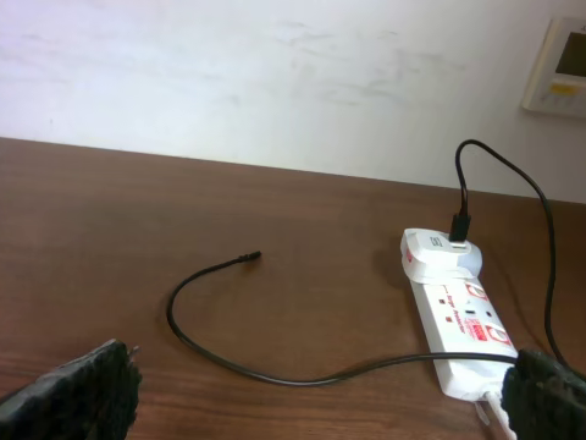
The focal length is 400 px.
Operator: Report the depth value at the surface at (x=302, y=230). Give it in millimeters.
Robot: 474 millimetres
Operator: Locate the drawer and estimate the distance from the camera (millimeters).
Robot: No drawer in this image
Operator: Which of the two, the surface at (x=153, y=251) or the surface at (x=307, y=105), is further from the camera?
Robot: The surface at (x=307, y=105)
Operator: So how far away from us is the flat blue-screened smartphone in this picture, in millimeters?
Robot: No flat blue-screened smartphone in this image
